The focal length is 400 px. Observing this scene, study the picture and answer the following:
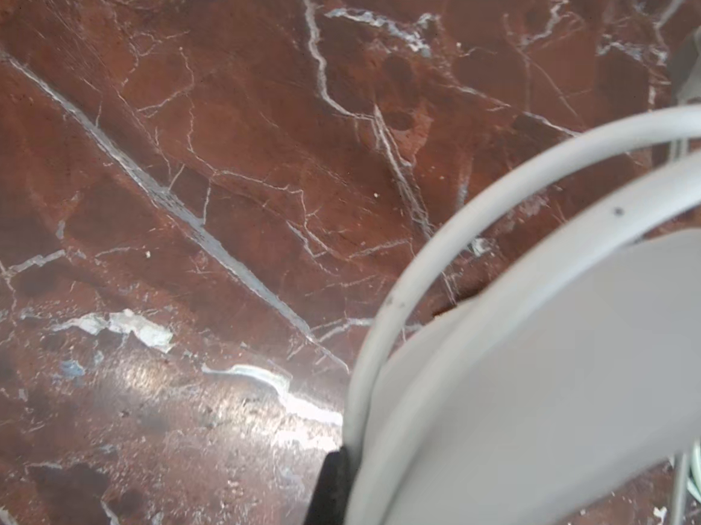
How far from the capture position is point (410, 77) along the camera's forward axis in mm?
207

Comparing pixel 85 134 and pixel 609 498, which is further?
pixel 609 498

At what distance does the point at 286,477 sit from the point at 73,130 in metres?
0.199

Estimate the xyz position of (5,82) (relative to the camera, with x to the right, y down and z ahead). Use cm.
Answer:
(-15.3, -7.5, 18.2)

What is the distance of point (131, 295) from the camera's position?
206mm

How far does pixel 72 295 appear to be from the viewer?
202 mm

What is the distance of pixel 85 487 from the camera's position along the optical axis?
0.719ft

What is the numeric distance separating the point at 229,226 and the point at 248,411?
0.311 feet

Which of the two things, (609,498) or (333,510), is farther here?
(609,498)

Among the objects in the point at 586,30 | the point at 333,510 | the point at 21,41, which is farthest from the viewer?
the point at 586,30

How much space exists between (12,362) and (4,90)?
0.391 feet

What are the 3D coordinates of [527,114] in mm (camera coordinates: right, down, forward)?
(99, -77, 220)

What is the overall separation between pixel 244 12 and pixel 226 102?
4.0 cm

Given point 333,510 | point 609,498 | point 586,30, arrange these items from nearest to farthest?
point 333,510
point 586,30
point 609,498

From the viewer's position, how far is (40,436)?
211mm

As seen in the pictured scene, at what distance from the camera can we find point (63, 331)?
20.4 cm

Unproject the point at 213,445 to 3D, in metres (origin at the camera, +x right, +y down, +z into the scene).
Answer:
(-0.074, 0.092, 0.226)

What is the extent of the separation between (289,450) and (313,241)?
0.111 metres

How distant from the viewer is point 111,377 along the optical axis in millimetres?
211

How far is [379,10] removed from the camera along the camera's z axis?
199mm

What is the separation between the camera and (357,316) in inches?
8.87

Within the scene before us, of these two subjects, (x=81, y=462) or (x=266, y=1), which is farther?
(x=81, y=462)

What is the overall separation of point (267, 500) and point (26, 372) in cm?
13.8
